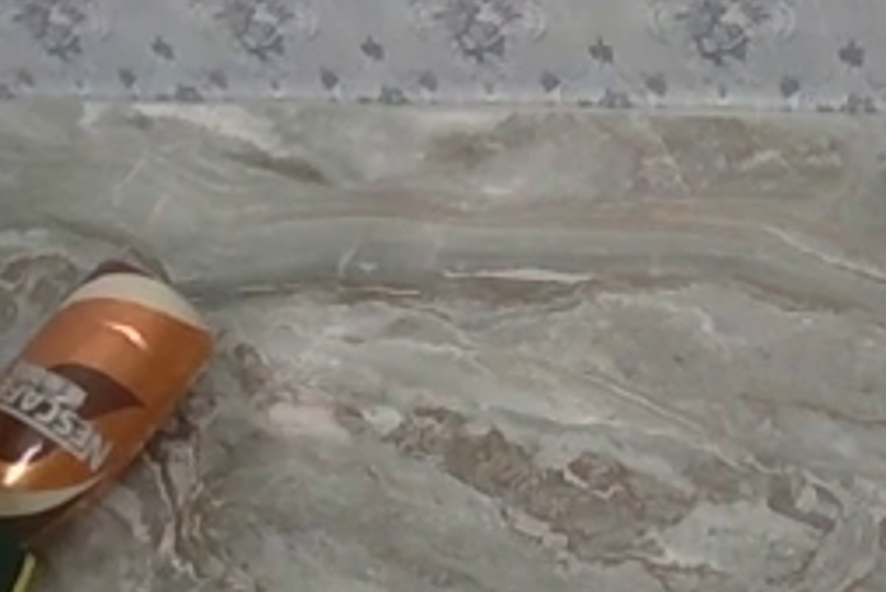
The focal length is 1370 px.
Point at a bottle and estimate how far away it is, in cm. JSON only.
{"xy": [106, 369], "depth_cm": 50.9}
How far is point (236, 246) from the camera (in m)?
0.626
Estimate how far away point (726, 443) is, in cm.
51.1
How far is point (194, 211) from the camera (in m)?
0.645
